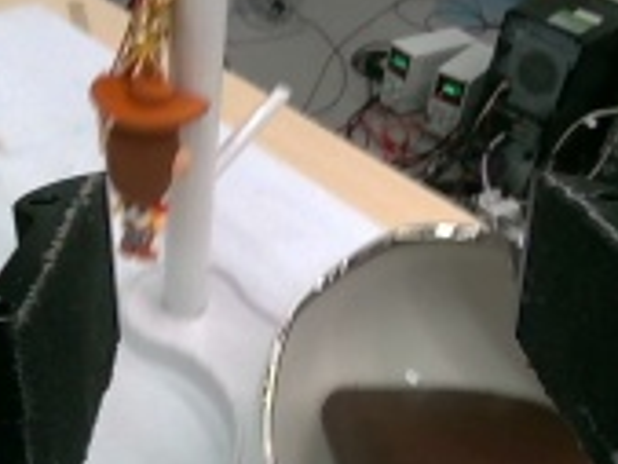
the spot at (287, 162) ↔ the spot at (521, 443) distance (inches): 11.4
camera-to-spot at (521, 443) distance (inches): 10.0
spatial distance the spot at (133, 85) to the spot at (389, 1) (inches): 91.3
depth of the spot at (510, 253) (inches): 10.6
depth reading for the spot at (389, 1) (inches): 97.5
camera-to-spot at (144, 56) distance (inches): 10.5
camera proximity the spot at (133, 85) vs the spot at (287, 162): spot at (133, 85)
